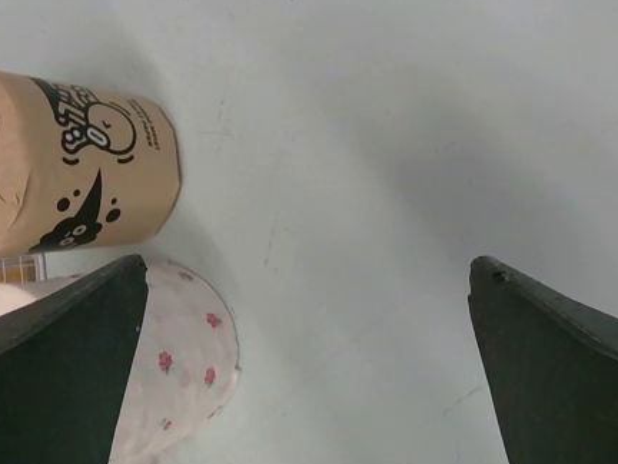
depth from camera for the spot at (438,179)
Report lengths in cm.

~27.7 cm

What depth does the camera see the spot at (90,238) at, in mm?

~313 mm

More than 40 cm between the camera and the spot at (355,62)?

no

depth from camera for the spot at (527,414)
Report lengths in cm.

~11.2 cm

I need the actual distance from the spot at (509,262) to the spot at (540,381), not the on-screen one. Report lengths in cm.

~16.6 cm

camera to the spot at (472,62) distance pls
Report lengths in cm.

~26.8 cm

